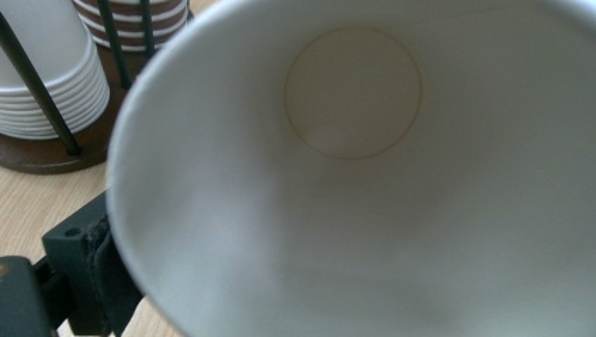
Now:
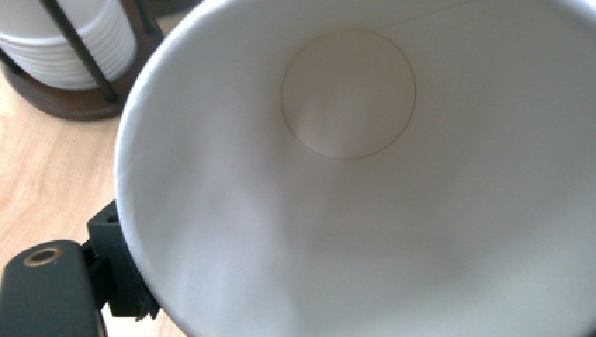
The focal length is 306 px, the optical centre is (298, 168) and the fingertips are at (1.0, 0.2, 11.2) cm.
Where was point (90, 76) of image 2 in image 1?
[52, 128]
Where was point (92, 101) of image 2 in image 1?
[50, 154]
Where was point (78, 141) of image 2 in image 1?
[26, 196]
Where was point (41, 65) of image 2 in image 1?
[0, 113]
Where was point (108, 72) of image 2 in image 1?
[74, 126]
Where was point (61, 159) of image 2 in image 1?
[1, 216]
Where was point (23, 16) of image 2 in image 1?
out of view
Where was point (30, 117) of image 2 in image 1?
out of view
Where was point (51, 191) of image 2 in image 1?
out of view
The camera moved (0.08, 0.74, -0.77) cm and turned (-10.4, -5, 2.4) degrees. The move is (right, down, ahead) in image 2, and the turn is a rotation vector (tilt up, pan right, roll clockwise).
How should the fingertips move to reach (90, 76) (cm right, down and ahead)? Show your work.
Match in image 1: (52, 128)
Lens distortion: small
Without the rotation = (52, 128) rotated by (10.4, 5, -2.4) degrees = (83, 84)
Shift in y = 84 − 76 = 8 px, too small to triangulate
Depth ≈ 20.2 cm
Right of the camera = (x − centre x) × depth / focal length = (90 − 298) × 20.2 / 306 = -13.7 cm
Down from the camera = (y − centre y) × depth / focal length = (76 − 168) × 20.2 / 306 = -6.1 cm
From the fingertips = (right, down, depth) − fingertips = (-13.7, -6.1, 20.2) − (1.0, 0.2, 11.2) = (-14.7, -6.3, 9.0) cm
If I closed now, would that point be between the fingertips? no
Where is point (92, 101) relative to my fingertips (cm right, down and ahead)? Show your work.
Match in image 1: (50, 154)
Lens distortion: small
Without the rotation = (50, 154) rotated by (10.4, 5, -2.4) degrees = (85, 110)
Shift in y = 110 − 101 = 9 px, too small to triangulate
Depth ≈ 21.0 cm
Right of the camera ≈ -14.3 cm
Down from the camera ≈ -4.6 cm
From the fingertips = (right, down, depth) − fingertips = (-14.3, -4.6, 21.0) − (1.0, 0.2, 11.2) = (-15.3, -4.8, 9.8) cm
If I closed now, would that point be between the fingertips? no
